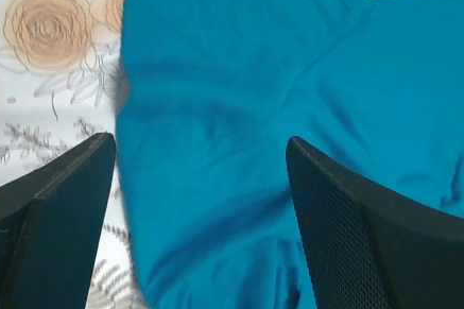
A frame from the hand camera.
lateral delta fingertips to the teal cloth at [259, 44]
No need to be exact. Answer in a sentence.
For the fingers to line up with the teal cloth at [259, 44], the hand should shift 4 cm right.
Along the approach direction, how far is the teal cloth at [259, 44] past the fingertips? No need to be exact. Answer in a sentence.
The approach depth from the fingertips to the teal cloth at [259, 44] is about 10 cm.
